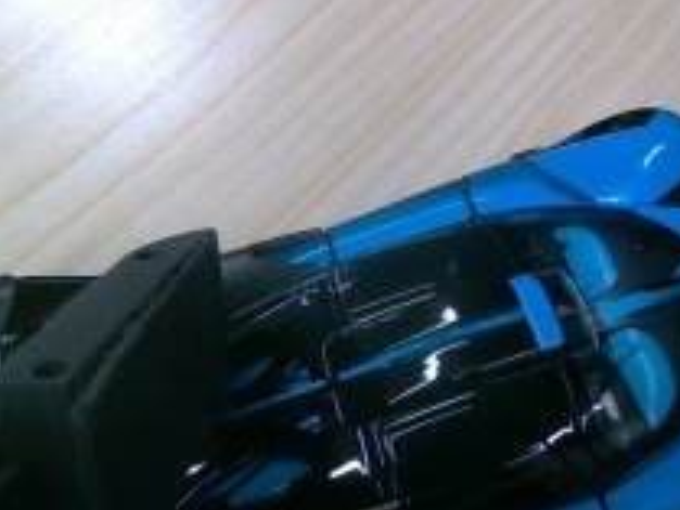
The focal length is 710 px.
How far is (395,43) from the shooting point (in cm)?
17.2

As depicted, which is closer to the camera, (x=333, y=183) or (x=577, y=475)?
(x=577, y=475)

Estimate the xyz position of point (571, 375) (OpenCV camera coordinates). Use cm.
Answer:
(3.2, 1.7, 9.4)

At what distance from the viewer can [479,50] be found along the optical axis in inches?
6.54

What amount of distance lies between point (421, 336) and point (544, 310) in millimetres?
18

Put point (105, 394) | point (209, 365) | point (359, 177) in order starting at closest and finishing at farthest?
point (105, 394) → point (209, 365) → point (359, 177)

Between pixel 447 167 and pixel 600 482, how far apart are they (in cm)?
7.8

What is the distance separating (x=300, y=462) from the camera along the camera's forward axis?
0.096m

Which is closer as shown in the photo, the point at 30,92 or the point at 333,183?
the point at 333,183

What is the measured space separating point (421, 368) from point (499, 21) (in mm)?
108

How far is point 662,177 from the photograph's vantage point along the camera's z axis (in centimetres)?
11.5

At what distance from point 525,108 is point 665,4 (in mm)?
48

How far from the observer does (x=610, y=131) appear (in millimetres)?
119

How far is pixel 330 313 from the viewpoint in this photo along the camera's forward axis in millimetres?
106

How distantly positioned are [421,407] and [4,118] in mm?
136

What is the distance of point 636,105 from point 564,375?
0.275 ft

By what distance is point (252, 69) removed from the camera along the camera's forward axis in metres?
0.175

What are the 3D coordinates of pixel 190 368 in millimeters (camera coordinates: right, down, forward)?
(-17, 13, 84)

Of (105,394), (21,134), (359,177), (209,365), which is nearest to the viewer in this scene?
(105,394)

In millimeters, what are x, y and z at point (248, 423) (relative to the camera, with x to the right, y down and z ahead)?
(-11, 21, 92)

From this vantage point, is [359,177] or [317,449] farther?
[359,177]

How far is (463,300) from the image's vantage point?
101 millimetres

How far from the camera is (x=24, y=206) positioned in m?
0.166
